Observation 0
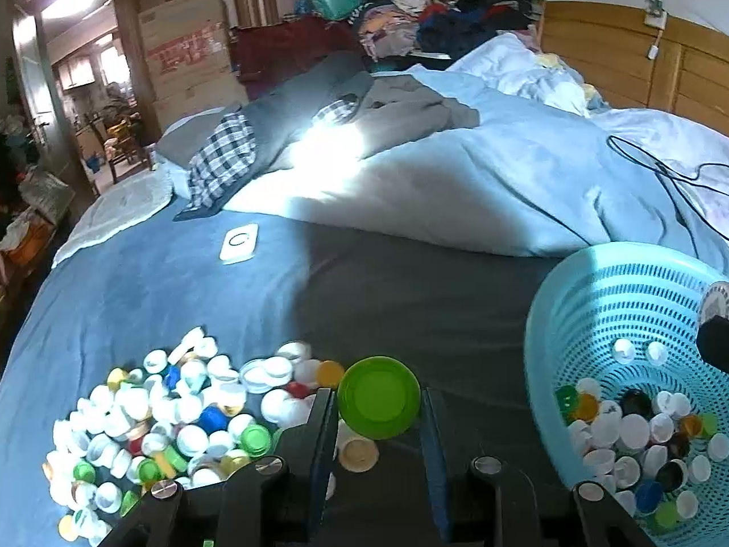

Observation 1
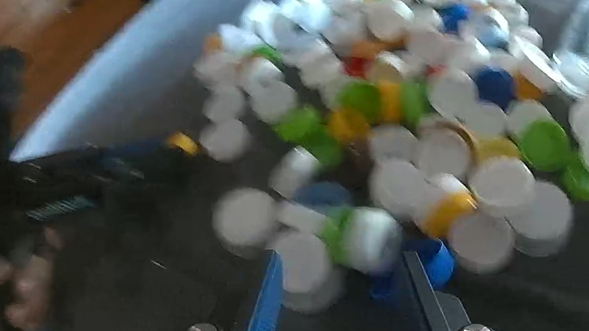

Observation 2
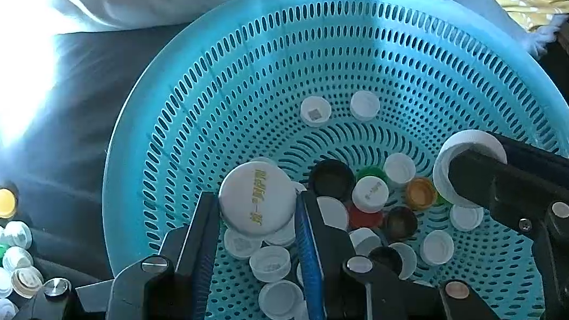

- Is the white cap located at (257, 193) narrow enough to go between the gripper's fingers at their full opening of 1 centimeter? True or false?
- false
